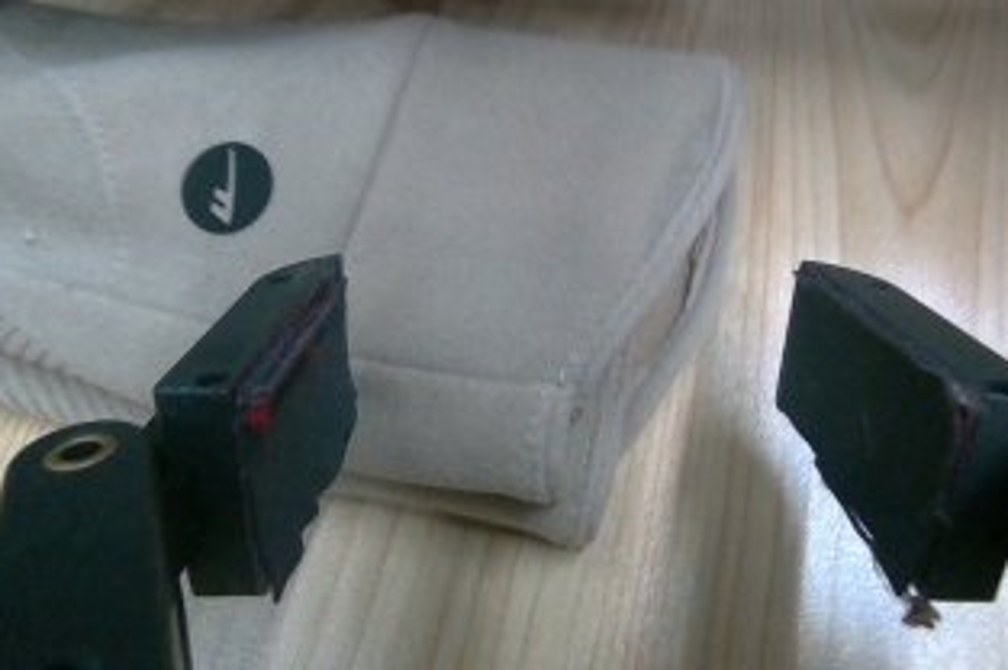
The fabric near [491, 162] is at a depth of 128 millimetres.
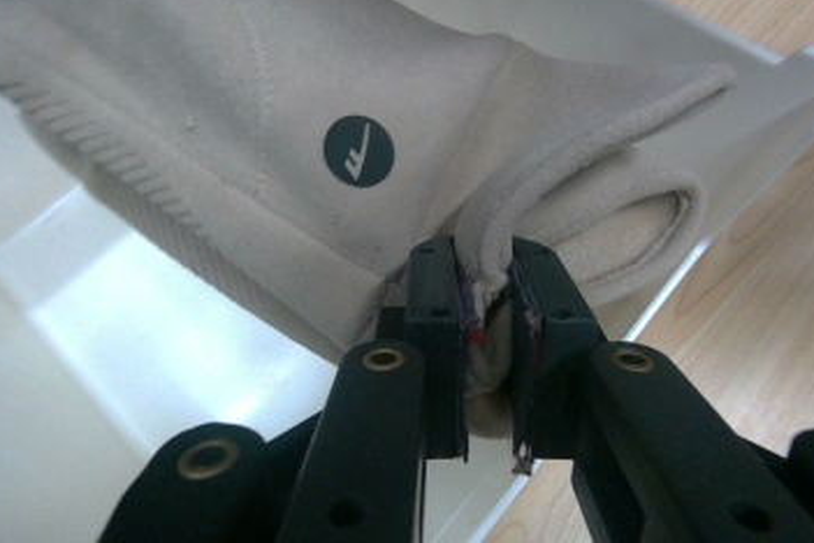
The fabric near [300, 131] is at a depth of 128 millimetres.
